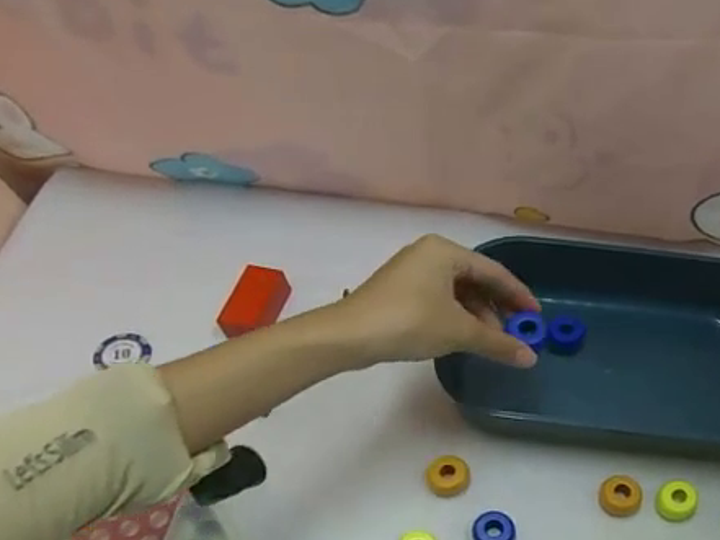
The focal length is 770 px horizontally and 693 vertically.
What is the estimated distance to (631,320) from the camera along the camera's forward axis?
1.840 ft

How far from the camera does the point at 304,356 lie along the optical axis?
37.3 centimetres

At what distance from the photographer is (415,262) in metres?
0.418

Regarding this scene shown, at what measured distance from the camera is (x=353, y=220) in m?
0.699

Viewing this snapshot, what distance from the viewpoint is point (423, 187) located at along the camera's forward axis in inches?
25.40

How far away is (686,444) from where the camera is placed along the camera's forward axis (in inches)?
19.92

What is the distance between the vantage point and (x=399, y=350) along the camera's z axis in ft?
1.281

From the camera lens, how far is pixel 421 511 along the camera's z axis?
0.509 m

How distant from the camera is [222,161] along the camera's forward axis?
687 millimetres

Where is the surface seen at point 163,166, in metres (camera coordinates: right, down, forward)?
(-0.155, -0.091, 0.703)
